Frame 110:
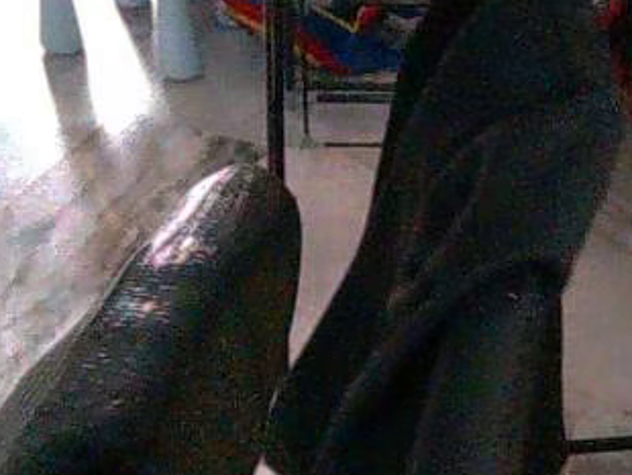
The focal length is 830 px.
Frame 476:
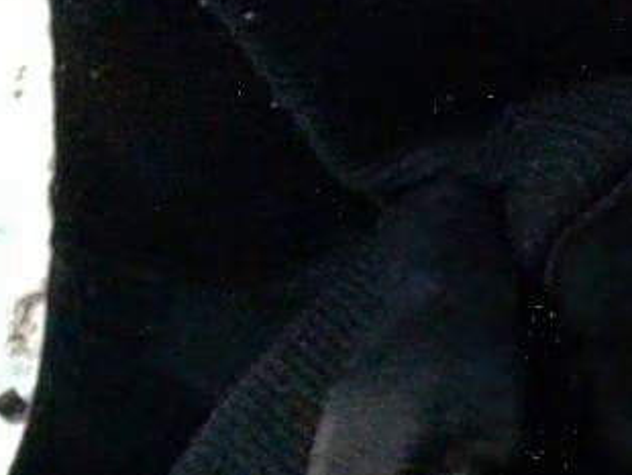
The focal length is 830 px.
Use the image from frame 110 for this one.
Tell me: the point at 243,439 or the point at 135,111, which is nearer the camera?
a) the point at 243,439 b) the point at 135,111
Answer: a
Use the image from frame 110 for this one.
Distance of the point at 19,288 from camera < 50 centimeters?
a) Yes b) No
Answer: b
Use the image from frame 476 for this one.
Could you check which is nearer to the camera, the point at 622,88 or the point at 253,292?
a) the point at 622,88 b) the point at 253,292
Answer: a
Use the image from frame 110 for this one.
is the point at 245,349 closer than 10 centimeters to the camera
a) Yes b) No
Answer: a
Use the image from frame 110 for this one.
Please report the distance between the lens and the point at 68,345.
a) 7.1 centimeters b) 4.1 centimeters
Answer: a
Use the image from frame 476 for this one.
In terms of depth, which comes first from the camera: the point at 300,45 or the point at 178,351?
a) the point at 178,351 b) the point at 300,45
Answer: b
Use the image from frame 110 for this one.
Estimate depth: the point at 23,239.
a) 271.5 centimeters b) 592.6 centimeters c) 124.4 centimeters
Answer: c
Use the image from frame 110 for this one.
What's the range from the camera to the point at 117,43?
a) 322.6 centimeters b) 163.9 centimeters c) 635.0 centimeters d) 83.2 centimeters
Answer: b
